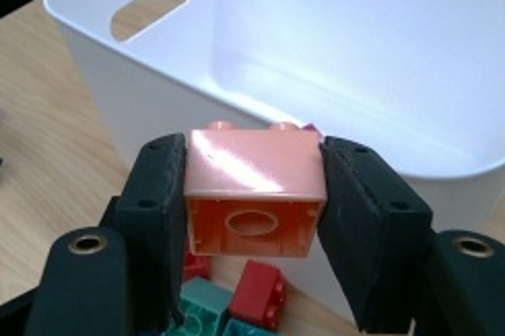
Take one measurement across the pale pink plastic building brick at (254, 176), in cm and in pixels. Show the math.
Real size: about 3.2 cm
Endpoints: (252, 253), (256, 130)
Size in pixels = sqrt((256 - 252)^2 + (253 - 130)^2) = 123 px
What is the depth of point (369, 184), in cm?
8.1
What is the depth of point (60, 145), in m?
0.393
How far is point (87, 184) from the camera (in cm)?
35.6
